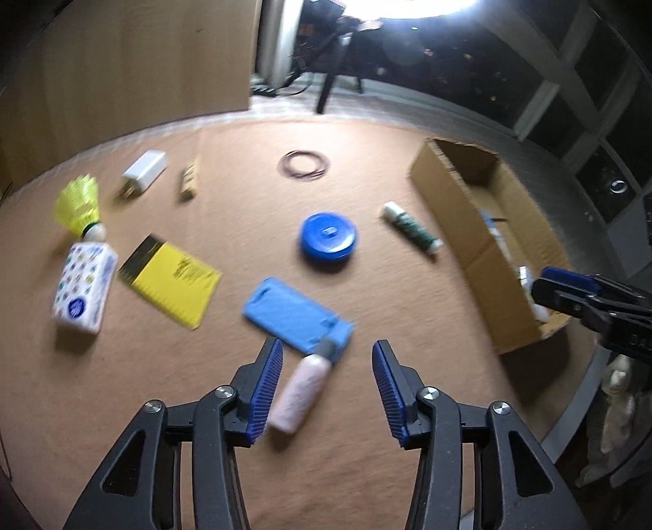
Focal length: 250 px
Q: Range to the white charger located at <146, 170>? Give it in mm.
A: 202 millimetres
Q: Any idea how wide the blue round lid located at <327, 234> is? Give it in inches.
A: 1.9 inches
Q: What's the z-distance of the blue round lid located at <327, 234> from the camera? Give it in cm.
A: 21.4 centimetres
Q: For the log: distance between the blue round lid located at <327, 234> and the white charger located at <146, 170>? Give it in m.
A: 0.214 metres
